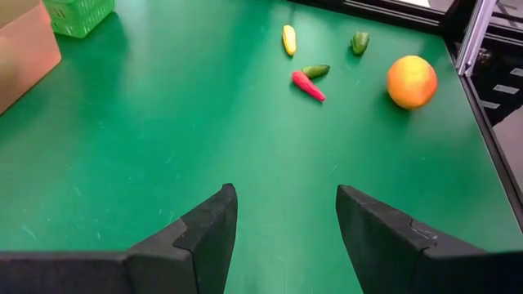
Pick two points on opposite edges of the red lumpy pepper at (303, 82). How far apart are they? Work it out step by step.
Actual span ≈ 5.4 cm
Endpoints: (293, 72), (322, 101)
Apparent span = √((322 - 293)² + (101 - 72)²) = 41 px
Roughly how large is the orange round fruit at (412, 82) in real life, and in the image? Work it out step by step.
Actual span ≈ 6.8 cm
Endpoints: (412, 55), (412, 109)
Apparent span = 109 - 55 = 54 px
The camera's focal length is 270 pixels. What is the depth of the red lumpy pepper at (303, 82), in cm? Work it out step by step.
Depth = focal length × actual span / apparent span = 270 × 5.4 / 41 = 35.6 cm
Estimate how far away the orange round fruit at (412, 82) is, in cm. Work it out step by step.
Depth = focal length × actual span / apparent span = 270 × 6.8 / 54 = 34.0 cm
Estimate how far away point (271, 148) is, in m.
0.29
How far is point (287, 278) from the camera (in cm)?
21.5
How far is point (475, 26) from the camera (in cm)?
42.3
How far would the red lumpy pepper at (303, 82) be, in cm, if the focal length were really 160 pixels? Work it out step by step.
Depth = focal length × actual span / apparent span = 160 × 5.4 / 41 = 21.1 cm
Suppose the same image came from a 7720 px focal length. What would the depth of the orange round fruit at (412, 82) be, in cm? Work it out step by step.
Depth = focal length × actual span / apparent span = 7720 × 6.8 / 54 = 972.1 cm
